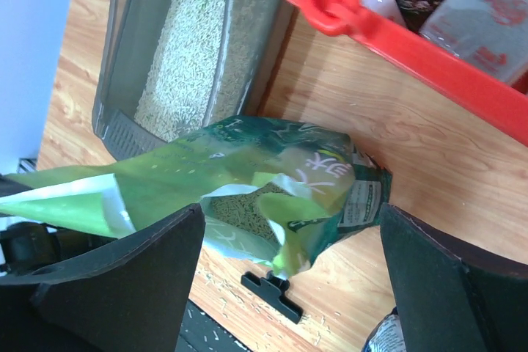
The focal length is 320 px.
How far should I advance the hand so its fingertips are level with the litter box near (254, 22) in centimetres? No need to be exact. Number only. 27
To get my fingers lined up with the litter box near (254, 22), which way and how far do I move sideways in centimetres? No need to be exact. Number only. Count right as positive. -4
